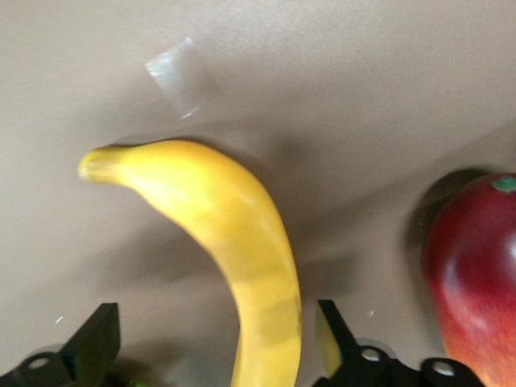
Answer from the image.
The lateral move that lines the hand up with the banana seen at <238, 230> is 0.9 cm to the right.
